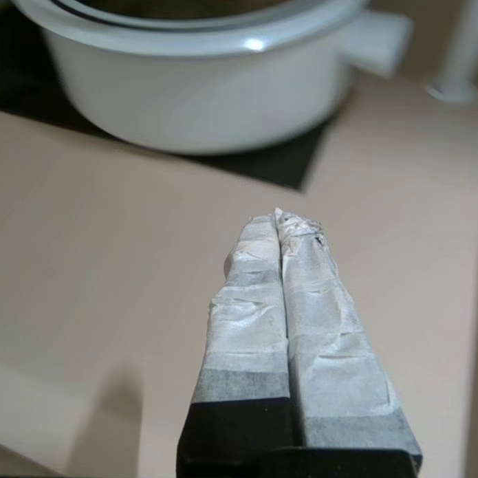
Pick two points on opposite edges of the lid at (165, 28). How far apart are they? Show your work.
Real size: about 23.5 cm
Opposite edges: (44, 28), (335, 28)
Apparent size = 335 - 44 = 291 px
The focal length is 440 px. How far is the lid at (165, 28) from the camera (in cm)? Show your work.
Depth = focal length * real size / apparent size = 440 * 23.5 / 291 = 35.5 cm
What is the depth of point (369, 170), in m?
0.416
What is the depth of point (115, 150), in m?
0.443
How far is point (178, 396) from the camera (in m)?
0.299
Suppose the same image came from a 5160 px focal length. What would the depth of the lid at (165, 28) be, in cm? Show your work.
Depth = focal length * real size / apparent size = 5160 * 23.5 / 291 = 416.7 cm
